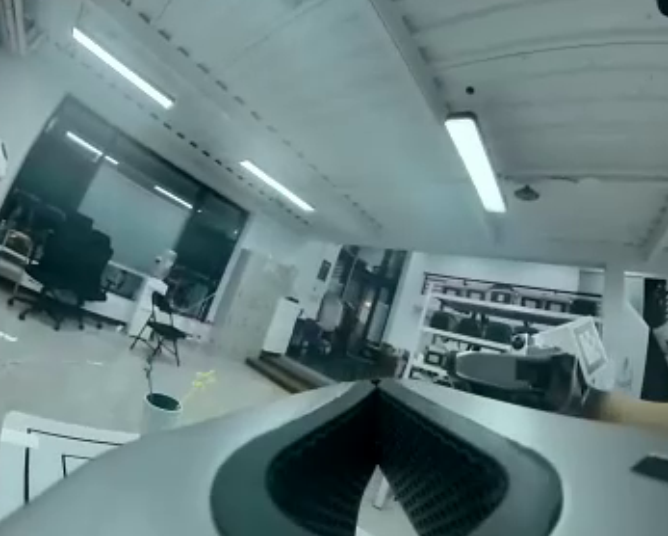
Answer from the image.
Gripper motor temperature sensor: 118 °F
Which is at less depth: the spot at pixel (301,147) or the spot at pixel (420,214)?
the spot at pixel (301,147)

how far away is the spot at pixel (129,294) from the camera in this shot
about 417 centimetres

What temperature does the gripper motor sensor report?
The gripper motor sensor reports 118 °F.

which of the spot at pixel (576,14) and the spot at pixel (170,145) does the camera see from farther away
the spot at pixel (170,145)

What is the distance between the camera and the point located at (162,413)?
about 52 centimetres

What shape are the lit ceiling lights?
Long, thin rectangles.

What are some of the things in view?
Chairs, ceiling lights, shelves, a potted plant, a large window and gripper fingers.

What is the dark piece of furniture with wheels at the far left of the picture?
It is a black office chair.

